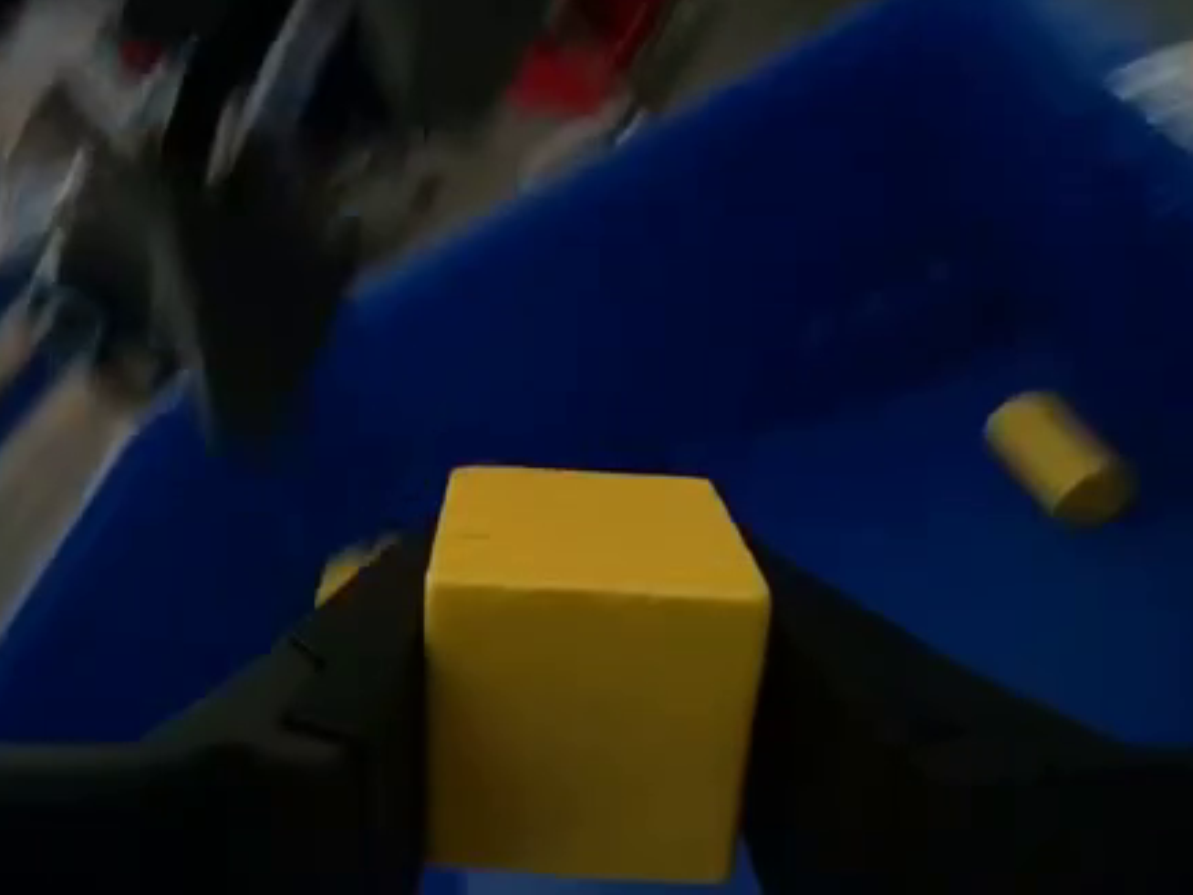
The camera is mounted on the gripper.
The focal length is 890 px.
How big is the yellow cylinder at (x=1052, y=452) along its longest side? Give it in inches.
2.6
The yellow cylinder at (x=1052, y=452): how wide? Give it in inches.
1.4
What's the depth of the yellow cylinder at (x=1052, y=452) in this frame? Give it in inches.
15.1
